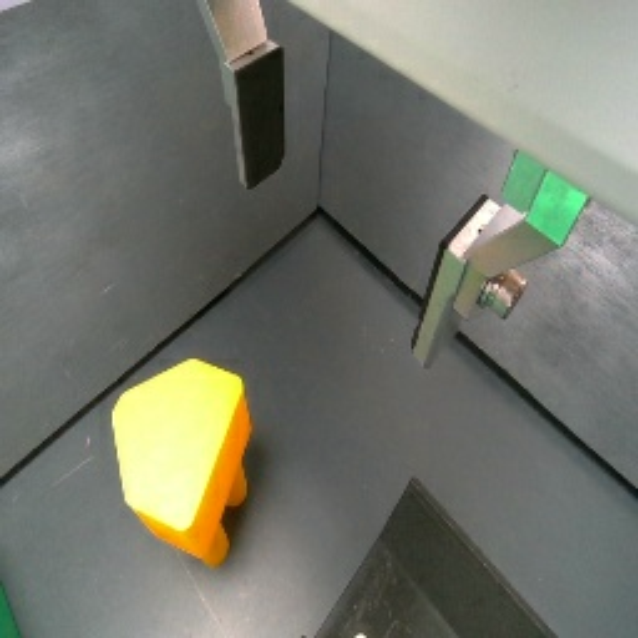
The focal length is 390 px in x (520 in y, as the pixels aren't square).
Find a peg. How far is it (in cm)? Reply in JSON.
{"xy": [180, 449], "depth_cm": 18.9}
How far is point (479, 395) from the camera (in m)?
0.319
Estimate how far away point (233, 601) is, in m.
0.249
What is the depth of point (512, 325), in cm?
31.5
